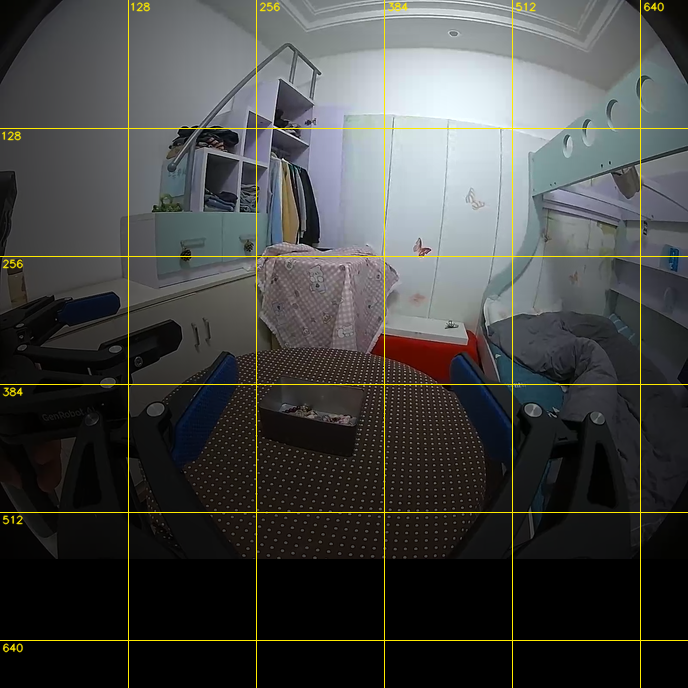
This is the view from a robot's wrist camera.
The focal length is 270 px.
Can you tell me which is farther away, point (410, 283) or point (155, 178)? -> point (410, 283)
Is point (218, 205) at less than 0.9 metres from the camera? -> no
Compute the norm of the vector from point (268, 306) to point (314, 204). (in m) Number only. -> 0.80
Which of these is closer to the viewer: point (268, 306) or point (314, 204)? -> point (268, 306)
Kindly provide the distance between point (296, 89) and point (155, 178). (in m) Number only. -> 1.06
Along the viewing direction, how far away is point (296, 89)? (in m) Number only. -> 1.41
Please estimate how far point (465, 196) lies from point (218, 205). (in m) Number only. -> 1.50
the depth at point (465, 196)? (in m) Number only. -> 1.59
